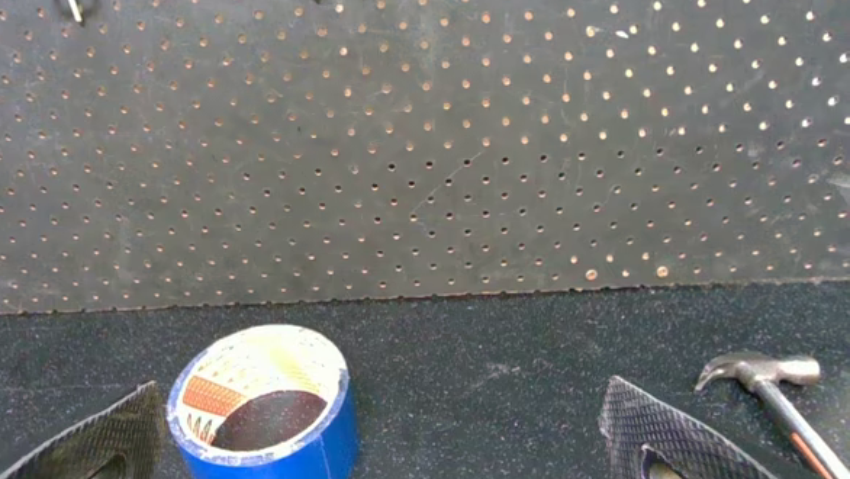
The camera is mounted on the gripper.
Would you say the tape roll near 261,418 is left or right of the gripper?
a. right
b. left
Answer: b
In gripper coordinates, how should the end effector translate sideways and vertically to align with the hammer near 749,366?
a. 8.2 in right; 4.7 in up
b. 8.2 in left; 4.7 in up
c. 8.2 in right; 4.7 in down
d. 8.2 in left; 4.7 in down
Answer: c
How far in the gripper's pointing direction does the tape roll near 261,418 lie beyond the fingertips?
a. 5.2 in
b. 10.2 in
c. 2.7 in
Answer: a
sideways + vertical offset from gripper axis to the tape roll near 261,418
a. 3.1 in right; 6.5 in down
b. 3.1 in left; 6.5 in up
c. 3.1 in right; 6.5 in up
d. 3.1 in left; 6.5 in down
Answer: d
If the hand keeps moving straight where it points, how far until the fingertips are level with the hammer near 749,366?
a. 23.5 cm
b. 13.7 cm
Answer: b
